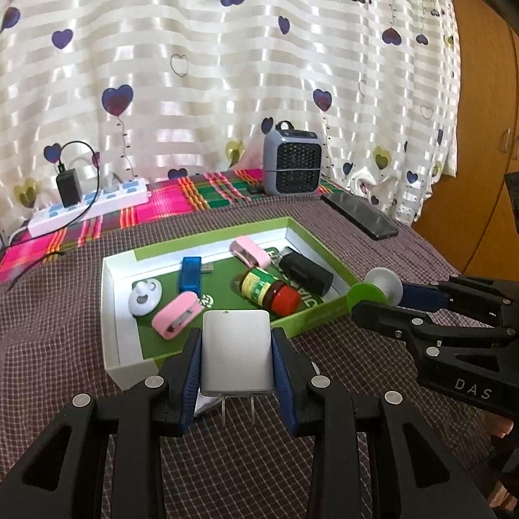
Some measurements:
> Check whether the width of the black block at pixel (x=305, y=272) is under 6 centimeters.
yes
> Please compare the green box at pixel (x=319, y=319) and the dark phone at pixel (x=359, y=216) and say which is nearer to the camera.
the green box
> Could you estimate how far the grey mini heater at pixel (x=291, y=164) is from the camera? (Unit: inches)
15.5 inches
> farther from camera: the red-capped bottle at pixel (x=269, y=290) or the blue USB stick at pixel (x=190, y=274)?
the blue USB stick
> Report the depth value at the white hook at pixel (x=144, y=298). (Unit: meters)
0.220 meters
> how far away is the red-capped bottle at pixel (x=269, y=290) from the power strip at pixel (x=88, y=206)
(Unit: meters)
0.366 meters
